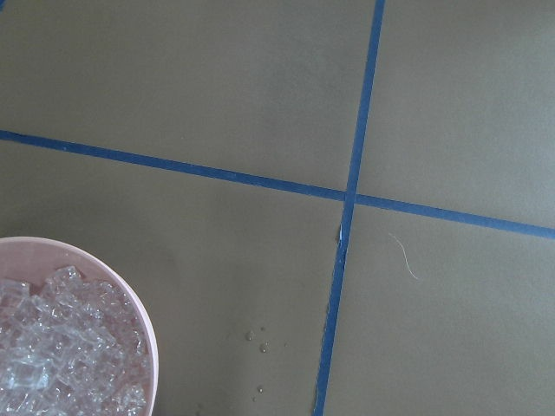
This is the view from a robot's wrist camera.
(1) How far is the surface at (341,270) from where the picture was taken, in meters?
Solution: The depth is 0.388 m.
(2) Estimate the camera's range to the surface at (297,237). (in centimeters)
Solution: Maybe 39.2 cm.
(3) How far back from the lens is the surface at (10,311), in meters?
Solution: About 0.335 m from the camera.
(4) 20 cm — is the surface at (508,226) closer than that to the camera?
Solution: No
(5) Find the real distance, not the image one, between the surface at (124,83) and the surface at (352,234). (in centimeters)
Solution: About 28.0 cm apart.
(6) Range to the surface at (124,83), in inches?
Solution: Close to 16.3 in.
